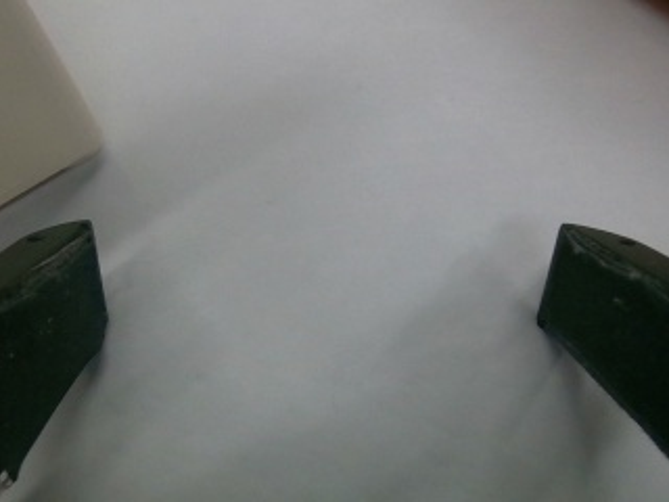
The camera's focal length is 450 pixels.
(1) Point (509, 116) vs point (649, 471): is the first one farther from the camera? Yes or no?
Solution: Yes
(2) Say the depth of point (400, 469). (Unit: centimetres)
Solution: 8.6 cm
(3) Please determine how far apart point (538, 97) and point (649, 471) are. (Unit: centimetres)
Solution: 9.3 cm
